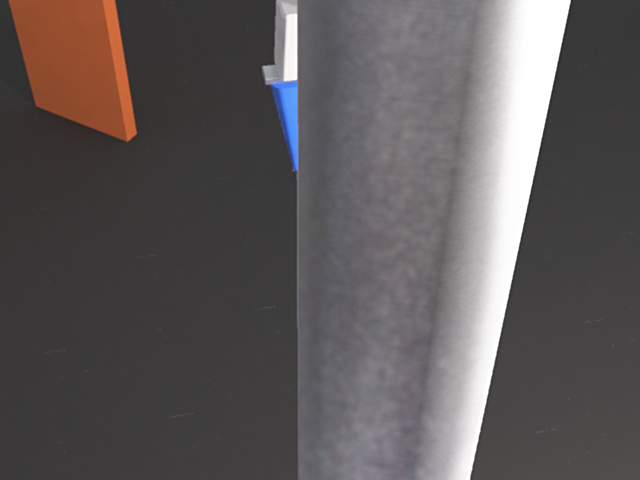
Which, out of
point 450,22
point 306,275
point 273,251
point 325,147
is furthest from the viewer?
point 273,251

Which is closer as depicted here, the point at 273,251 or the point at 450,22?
the point at 450,22

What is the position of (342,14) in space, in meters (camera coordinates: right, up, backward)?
(0.005, 0.054, -0.207)

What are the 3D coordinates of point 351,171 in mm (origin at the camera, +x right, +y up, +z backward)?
(8, 18, -233)

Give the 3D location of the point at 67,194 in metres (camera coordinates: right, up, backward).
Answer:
(-0.591, 0.107, -2.030)

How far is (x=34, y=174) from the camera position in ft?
6.820

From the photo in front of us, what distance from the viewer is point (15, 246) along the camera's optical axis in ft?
6.255

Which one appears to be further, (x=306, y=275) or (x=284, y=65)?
(x=284, y=65)

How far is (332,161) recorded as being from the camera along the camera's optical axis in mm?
235

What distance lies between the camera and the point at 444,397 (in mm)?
286

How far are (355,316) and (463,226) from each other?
0.047 metres

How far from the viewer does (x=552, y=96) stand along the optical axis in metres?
2.346

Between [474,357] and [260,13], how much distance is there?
96.94 inches

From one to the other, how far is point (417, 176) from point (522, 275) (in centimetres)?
170.0

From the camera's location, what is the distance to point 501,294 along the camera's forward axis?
0.893ft

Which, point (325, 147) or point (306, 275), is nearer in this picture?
point (325, 147)

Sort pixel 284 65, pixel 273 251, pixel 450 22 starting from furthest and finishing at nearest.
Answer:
pixel 273 251, pixel 284 65, pixel 450 22

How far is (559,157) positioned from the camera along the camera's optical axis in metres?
2.162

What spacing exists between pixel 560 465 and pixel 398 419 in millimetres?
1362

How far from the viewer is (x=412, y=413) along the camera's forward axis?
0.287 metres

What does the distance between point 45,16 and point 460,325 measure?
6.435ft

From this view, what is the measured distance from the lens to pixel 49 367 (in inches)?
66.00

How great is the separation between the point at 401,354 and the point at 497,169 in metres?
0.071
